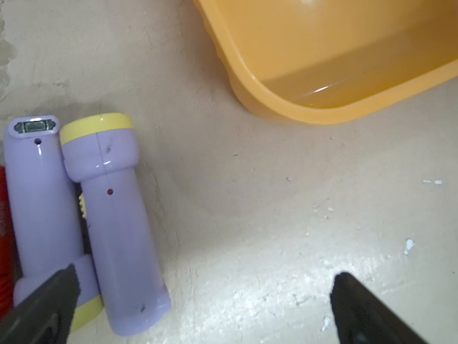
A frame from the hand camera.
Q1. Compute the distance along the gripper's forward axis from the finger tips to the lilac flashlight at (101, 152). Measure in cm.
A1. 7.3 cm in the pointing direction.

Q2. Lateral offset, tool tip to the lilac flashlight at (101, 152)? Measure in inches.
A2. 2.4 in to the left, more or less.

